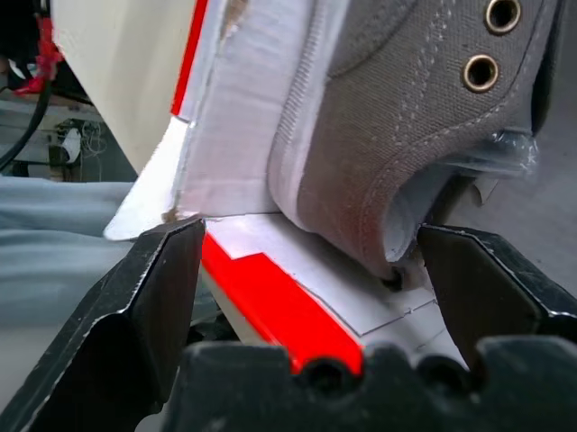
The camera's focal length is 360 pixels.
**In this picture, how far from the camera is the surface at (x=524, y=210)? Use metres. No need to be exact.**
0.10

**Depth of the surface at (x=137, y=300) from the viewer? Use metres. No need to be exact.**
0.06

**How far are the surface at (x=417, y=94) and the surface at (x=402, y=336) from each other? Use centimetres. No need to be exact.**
7

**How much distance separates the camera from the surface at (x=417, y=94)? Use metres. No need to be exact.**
0.09

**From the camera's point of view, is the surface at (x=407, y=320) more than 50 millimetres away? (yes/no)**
yes

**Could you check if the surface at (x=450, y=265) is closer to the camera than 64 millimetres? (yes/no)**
no

